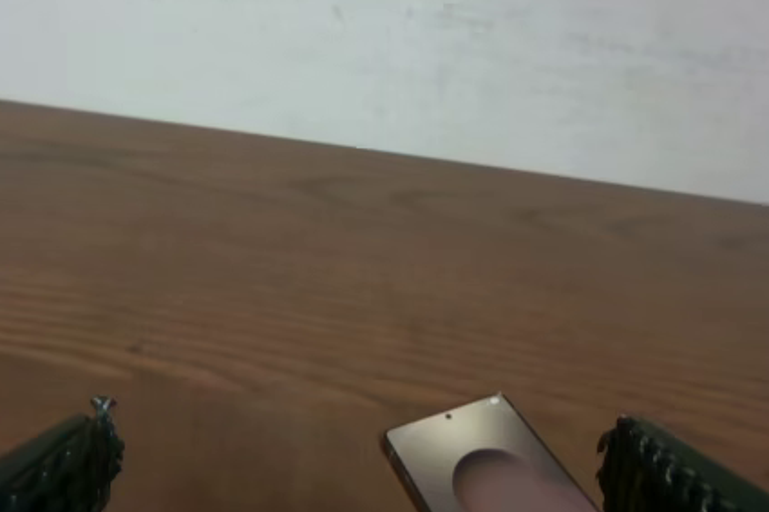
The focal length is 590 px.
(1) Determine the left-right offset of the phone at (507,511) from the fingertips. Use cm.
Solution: Right: 6.8 cm.
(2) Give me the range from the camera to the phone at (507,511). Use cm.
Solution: About 26.9 cm.
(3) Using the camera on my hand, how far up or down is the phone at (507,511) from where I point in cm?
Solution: Down: 15.7 cm.
